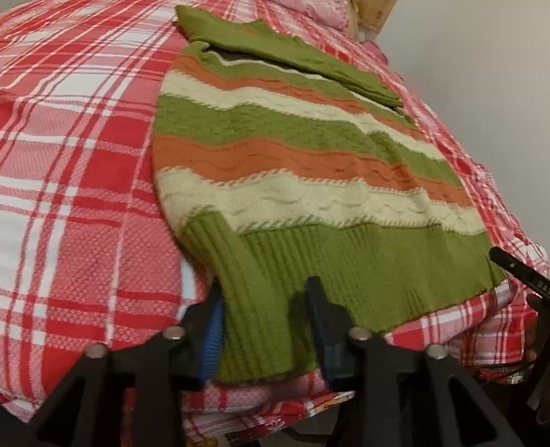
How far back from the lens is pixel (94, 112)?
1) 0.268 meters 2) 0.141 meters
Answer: 2
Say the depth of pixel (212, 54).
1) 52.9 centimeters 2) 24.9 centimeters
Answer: 2
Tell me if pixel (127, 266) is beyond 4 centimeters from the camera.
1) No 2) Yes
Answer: 2
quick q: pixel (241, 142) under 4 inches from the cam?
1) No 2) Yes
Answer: 1
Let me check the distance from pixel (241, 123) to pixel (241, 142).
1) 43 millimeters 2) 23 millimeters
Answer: 2
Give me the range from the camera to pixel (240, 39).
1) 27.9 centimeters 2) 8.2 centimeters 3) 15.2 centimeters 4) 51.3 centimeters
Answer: 1
